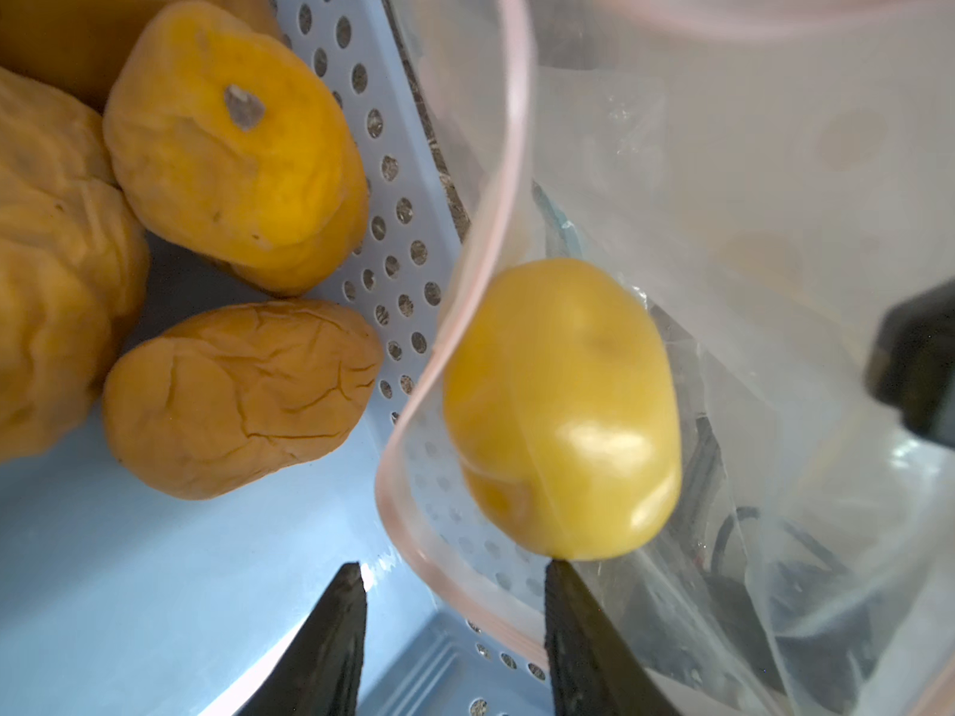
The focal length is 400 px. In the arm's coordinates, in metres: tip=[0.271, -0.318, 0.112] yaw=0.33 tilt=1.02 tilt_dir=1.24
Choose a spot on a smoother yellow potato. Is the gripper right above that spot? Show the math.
Smoother yellow potato: pixel (238, 167)
Going straight down, the gripper lands at: (284, 538)
Gap right in the image ≈ -0.054 m
Gap up in the image ≈ 0.087 m
Image right, in the arm's axes = (cos(yaw), sin(yaw)) = (cos(0.33), sin(0.33)) = (0.946, 0.324)
Image up, in the arm's axes = (-sin(yaw), cos(yaw)) = (-0.324, 0.946)
Move = gap right × image right + gap up × image up = -0.054 × (0.946, 0.324) + 0.087 × (-0.324, 0.946) = (-0.079, 0.065) m
New position = tip + move = (0.271, -0.318) + (-0.079, 0.065) = (0.192, -0.253) m
Distance to move = √((-0.079)² + 0.065²) = 0.102 m
Lined up (within 0.02 m)? 0.102 ≥ 0.02, so no
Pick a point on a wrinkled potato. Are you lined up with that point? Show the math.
Wrinkled potato: pixel (234, 398)
Going straight down, the gripper lands at: (284, 538)
Gap right in the image ≈ -0.040 m
Gap up in the image ≈ 0.043 m
Image right, in the arm's axes = (cos(yaw), sin(yaw)) = (cos(0.33), sin(0.33)) = (0.946, 0.324)
Image up, in the arm's axes = (-sin(yaw), cos(yaw)) = (-0.324, 0.946)
Move = gap right × image right + gap up × image up = -0.040 × (0.946, 0.324) + 0.043 × (-0.324, 0.946) = (-0.052, 0.028) m
New position = tip + move = (0.271, -0.318) + (-0.052, 0.028) = (0.219, -0.290) m
Distance to move = √((-0.052)² + 0.028²) = 0.059 m
Lined up (within 0.02 m)? 0.059 ≥ 0.02, so no
